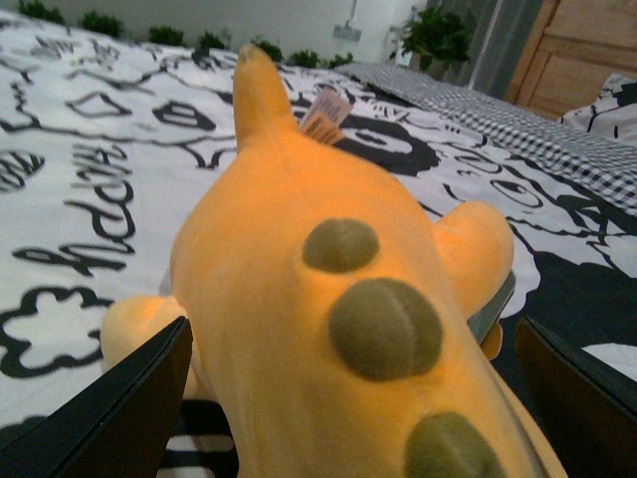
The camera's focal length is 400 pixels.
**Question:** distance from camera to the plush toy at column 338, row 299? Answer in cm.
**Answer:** About 8.1 cm.

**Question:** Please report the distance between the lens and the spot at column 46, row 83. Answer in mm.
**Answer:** About 565 mm.

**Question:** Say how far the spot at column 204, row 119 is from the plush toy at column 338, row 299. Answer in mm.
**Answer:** About 557 mm.

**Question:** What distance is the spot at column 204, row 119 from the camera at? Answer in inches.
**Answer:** About 22.7 in.

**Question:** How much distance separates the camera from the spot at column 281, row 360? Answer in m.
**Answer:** About 0.089 m.

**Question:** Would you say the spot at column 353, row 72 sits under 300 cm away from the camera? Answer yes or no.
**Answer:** Yes.

